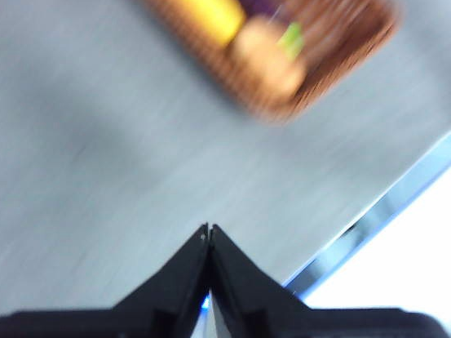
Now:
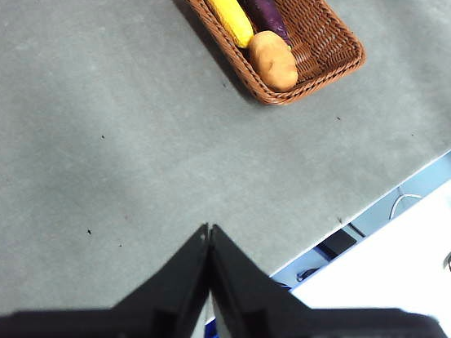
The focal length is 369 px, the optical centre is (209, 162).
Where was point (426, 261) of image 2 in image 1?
[441, 252]
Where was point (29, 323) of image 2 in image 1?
on the gripper
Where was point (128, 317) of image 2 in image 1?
on the gripper
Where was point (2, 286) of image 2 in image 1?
out of view
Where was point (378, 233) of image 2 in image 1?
[387, 228]
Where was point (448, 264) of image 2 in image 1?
out of view
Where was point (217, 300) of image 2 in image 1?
on the gripper
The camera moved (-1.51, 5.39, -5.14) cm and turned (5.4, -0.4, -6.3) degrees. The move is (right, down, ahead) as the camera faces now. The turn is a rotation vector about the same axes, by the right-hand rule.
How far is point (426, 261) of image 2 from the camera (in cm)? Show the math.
Match in image 1: (441, 252)
Lens distortion: small
Without the rotation = (441, 252) rotated by (-5.4, 0.4, 6.3) degrees = (438, 317)
Parallax in y = 317 - 261 = 56 px
Pixels from centre = 317 - 162 = 155 px
Depth = (focal length * move down - pixels from centre * move ahead) / parallax = (369 * 5.39 - 155 * (-5.14)) / 56 = (1988.91 - (-796.7)) / 56 = 2785.61 / 56 = 49.7 cm
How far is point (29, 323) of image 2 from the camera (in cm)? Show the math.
Match in image 1: it moves with the camera, so can't triangulate
Estimated depth ~ 5.5 cm
